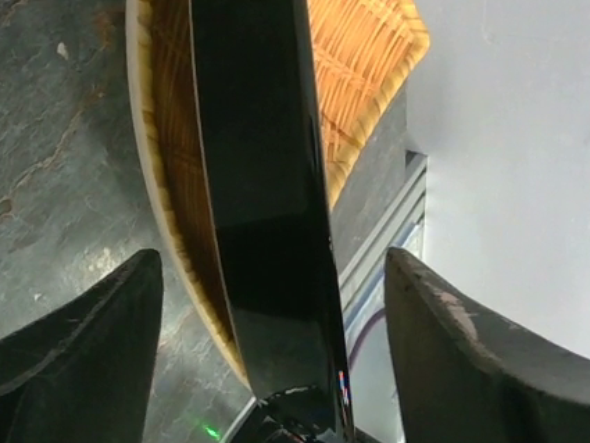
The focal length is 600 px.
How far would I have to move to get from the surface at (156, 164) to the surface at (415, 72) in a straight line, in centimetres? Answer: About 37.2 cm, straight-line.
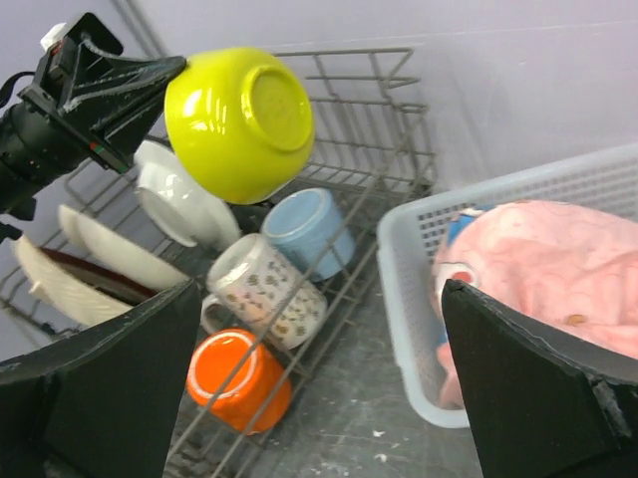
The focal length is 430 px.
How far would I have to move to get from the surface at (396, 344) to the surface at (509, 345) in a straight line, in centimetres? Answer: About 32.5 cm, straight-line.
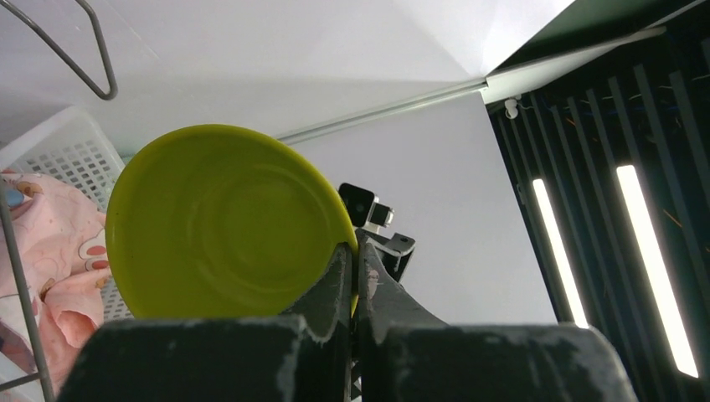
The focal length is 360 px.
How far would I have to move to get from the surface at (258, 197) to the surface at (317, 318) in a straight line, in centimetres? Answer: About 12.1 cm, straight-line.
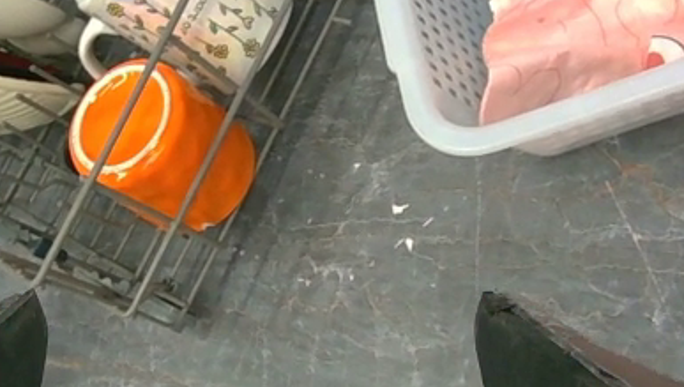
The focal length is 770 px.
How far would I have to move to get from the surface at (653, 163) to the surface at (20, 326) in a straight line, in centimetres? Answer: About 37.0 cm, straight-line.
